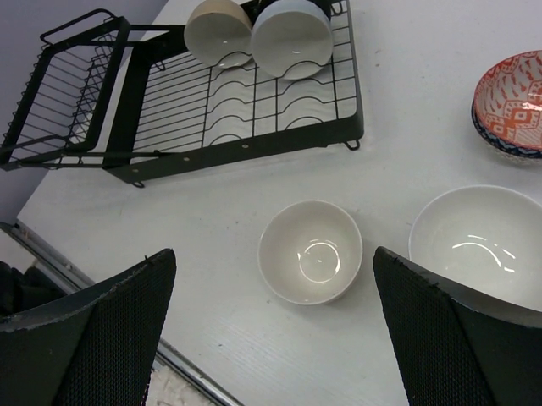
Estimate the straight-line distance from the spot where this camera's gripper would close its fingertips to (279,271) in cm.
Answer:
25.0

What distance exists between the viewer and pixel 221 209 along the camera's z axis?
48.9 centimetres

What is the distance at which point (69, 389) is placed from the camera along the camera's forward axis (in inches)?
2.90

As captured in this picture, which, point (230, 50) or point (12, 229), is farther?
point (12, 229)

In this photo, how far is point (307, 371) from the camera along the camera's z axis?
369 millimetres

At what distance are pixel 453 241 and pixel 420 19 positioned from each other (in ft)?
1.158

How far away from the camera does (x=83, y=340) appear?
0.258 ft

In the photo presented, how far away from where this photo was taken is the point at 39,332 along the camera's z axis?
0.212 feet

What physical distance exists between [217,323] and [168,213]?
7.63 inches

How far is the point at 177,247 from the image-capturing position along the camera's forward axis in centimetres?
49.2

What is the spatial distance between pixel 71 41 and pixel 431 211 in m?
0.700

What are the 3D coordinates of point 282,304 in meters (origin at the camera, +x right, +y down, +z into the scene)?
(0.006, 0.117, 0.406)

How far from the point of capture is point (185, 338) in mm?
432

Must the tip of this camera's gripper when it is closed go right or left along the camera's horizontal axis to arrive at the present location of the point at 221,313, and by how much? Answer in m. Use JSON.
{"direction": "left", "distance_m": 0.071}

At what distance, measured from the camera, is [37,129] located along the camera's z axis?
0.695 meters

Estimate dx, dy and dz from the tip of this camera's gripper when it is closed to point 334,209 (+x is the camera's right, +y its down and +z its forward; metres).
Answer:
(0.064, -0.017, 0.222)

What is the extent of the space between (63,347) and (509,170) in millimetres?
437

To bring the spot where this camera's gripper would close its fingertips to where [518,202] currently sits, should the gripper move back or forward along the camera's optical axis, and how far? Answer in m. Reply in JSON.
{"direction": "forward", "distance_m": 0.139}

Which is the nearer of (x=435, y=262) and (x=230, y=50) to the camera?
(x=435, y=262)

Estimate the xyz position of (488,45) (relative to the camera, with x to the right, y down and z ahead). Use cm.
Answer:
(28.0, -21.7, 43.7)

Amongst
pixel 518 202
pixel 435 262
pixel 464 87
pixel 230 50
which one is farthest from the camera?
pixel 230 50

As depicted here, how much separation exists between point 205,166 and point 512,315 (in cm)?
47.2

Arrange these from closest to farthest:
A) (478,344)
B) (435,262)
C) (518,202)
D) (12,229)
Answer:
(478,344) → (518,202) → (435,262) → (12,229)

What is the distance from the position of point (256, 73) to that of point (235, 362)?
43.0 centimetres

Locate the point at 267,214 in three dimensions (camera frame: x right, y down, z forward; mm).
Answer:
(-15, 8, 460)

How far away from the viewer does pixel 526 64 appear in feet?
1.128

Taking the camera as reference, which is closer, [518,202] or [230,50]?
[518,202]
